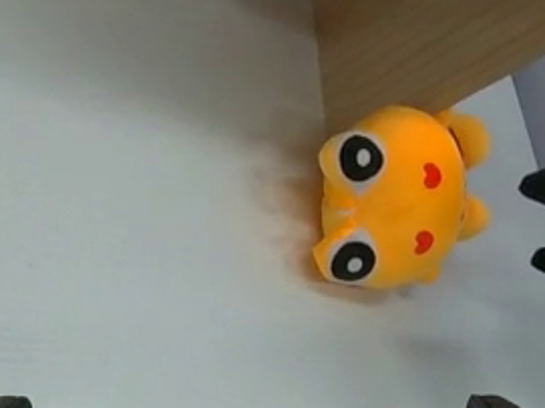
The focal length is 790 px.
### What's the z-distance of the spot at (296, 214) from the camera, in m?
~0.518 m

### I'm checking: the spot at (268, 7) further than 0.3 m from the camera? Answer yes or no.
yes

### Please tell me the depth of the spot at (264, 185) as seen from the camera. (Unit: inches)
~19.8 in

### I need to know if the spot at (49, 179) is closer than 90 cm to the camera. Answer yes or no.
yes

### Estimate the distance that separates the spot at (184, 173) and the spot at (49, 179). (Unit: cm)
~9.2 cm

